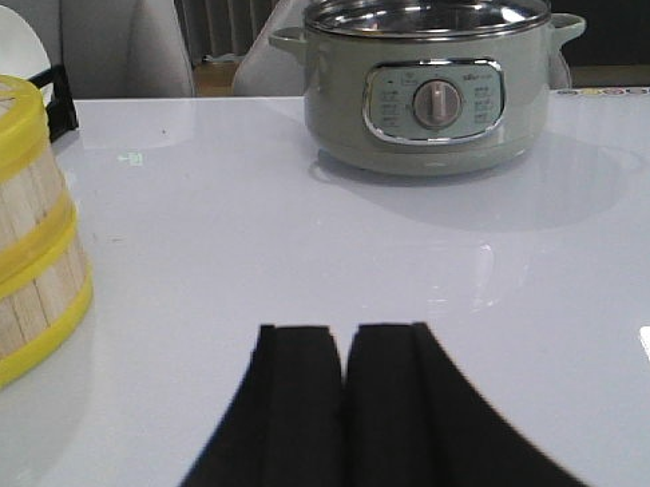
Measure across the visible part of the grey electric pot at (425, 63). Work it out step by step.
True size ~ 25.5 cm
Edge pixels: (305, 10), (541, 129)
Size in pixels = sqrt((541 - 305)**2 + (129 - 10)**2) = 264 px
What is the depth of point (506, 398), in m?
0.36
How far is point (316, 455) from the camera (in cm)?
8.4
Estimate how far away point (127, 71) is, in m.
0.99
